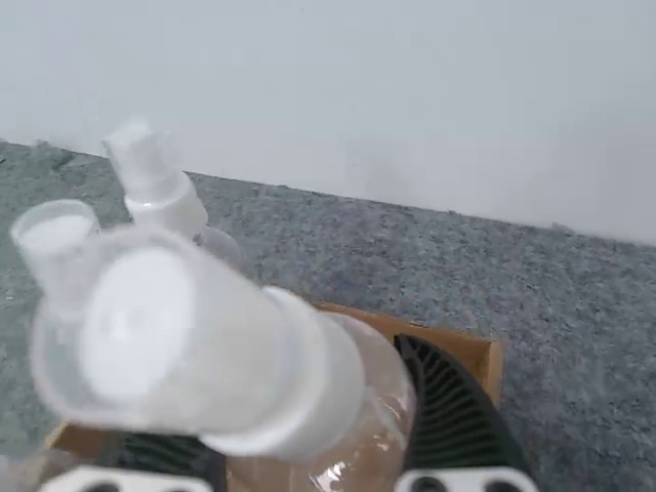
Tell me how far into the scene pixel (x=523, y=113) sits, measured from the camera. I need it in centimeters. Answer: 30.0 centimeters
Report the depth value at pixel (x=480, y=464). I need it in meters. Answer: 0.081 meters
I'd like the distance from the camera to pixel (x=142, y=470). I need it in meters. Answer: 0.079 meters
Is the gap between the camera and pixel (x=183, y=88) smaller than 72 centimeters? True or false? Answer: true
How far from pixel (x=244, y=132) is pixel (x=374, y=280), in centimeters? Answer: 17.7 centimeters
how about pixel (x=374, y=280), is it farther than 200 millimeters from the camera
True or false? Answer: true
